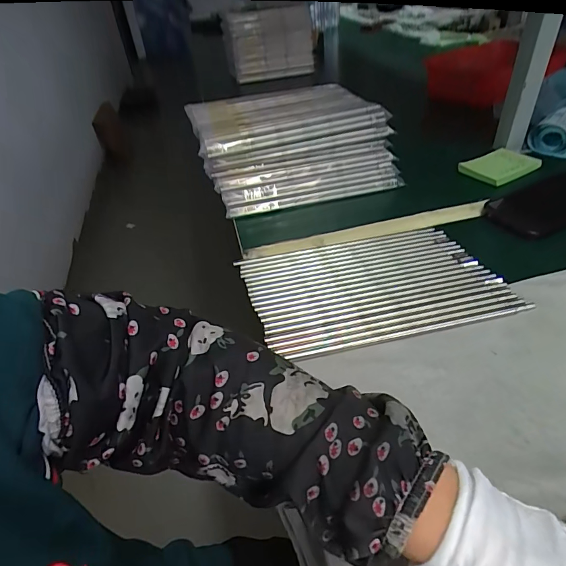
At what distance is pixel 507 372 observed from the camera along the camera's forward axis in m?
0.320

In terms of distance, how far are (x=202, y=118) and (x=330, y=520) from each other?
0.573 meters

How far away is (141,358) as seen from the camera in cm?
20.7

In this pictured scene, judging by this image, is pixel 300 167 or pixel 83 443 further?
pixel 300 167

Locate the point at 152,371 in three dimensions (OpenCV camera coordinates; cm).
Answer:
(-7.0, 4.8, 21.4)

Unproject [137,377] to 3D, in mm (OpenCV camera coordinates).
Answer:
(-75, 49, 205)

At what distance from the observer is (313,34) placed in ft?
4.690

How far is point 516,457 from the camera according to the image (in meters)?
0.264

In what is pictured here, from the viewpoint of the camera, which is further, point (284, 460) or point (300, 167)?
point (300, 167)

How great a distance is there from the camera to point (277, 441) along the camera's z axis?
20.0cm

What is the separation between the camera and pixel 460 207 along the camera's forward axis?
52.9 centimetres

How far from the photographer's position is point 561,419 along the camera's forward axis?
0.935 feet

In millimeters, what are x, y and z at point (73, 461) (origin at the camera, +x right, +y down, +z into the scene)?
(-111, 94, 210)

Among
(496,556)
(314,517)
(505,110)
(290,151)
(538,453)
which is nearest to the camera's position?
(496,556)

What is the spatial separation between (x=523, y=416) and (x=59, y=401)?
30.1 centimetres

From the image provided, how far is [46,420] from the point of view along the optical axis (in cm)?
18.1

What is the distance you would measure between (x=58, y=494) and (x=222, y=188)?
16.34 inches

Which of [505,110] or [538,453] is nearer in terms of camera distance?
[538,453]

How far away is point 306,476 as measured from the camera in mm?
194

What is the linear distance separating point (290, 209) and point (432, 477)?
432 millimetres

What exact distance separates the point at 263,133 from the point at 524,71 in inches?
15.39

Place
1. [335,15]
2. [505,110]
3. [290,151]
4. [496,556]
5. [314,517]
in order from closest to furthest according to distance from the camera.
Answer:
[496,556] < [314,517] < [290,151] < [505,110] < [335,15]

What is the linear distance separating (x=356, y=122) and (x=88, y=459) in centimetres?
50.7
